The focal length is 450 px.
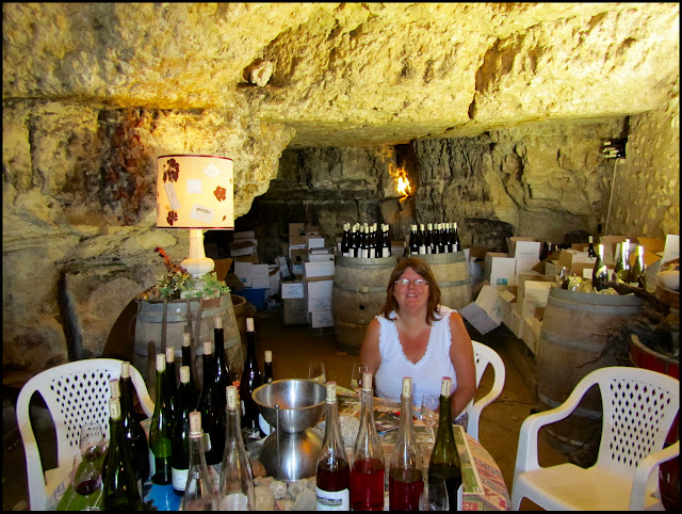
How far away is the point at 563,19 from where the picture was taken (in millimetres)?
3010

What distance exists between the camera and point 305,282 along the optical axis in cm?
524

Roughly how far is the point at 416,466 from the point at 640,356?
1633 millimetres

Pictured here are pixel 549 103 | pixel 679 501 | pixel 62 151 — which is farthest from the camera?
pixel 549 103

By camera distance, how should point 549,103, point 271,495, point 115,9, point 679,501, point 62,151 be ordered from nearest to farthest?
point 271,495, point 679,501, point 115,9, point 62,151, point 549,103

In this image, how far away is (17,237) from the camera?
2.92m

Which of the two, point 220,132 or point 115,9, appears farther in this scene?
point 220,132

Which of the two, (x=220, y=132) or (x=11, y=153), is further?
(x=220, y=132)

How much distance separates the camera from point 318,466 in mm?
1190

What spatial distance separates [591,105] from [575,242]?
184cm

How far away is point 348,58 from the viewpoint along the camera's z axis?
10.6 feet

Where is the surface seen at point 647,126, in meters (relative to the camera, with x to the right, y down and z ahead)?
(2.37, -1.01, 3.45)

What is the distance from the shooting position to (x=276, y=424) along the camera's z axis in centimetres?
125

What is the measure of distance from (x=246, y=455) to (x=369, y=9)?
2.75 meters

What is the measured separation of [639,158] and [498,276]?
1.59 metres

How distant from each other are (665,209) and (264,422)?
3200 mm

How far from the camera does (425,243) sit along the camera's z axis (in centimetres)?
514

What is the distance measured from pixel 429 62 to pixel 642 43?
1380mm

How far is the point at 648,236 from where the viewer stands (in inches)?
133

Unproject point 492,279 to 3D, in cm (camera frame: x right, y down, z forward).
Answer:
(155, 23, 455)

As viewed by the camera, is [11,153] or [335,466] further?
[11,153]

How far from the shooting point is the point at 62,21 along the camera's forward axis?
7.55ft

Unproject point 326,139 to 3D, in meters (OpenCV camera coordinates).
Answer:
(-0.15, -1.27, 4.79)
